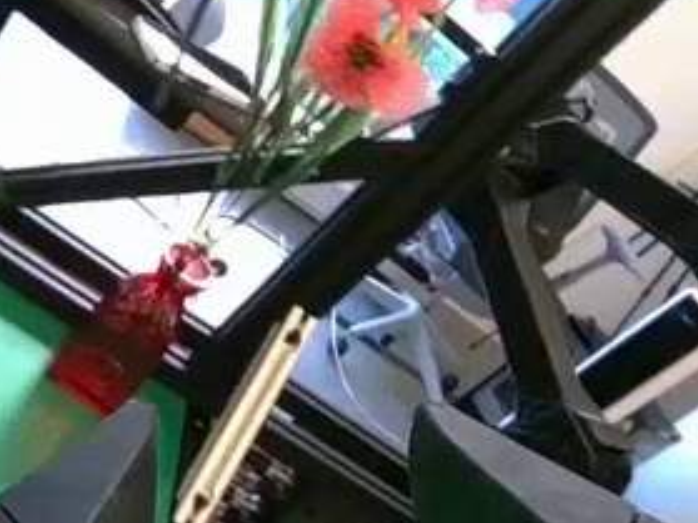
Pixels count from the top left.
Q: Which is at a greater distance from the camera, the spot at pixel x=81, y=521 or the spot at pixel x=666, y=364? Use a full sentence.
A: From the camera's viewpoint, the farther of the spot at pixel x=81, y=521 and the spot at pixel x=666, y=364 is the spot at pixel x=666, y=364.
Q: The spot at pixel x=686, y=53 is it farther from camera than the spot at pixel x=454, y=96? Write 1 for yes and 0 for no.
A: 1
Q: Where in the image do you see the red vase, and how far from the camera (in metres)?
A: x=126, y=339, 0.49 m
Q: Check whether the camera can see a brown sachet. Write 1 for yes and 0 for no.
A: 0
